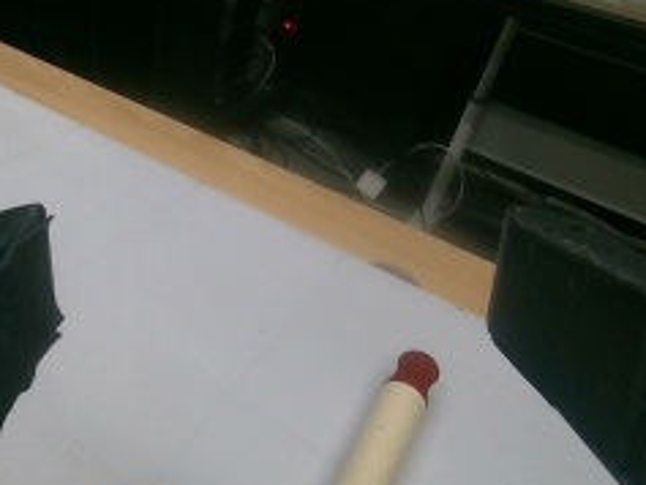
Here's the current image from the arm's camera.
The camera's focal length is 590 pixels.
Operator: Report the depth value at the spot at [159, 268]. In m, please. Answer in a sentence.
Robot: The range from the camera to the spot at [159, 268] is 0.350 metres.
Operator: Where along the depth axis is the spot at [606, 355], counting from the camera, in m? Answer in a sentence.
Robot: The spot at [606, 355] lies at roughly 0.082 metres from the camera.
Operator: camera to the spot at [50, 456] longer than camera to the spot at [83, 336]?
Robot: no
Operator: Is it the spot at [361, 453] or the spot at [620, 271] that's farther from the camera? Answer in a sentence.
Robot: Between the spot at [361, 453] and the spot at [620, 271], the one lying at greater depth is the spot at [361, 453].
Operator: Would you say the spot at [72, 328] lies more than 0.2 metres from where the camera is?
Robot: yes
